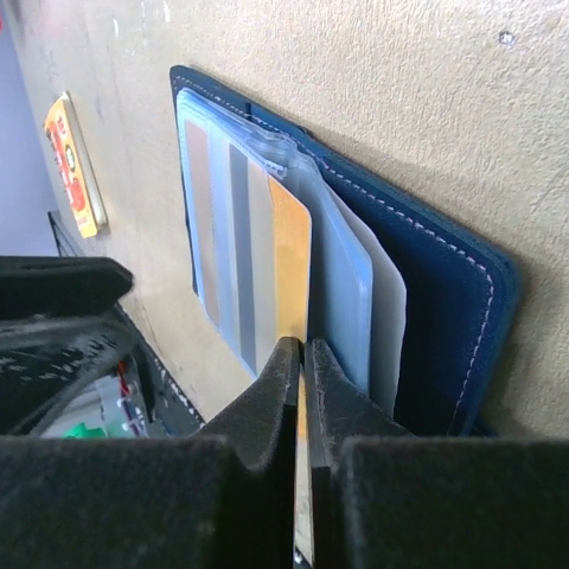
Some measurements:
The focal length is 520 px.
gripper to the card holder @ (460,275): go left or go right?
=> Right, that's it.
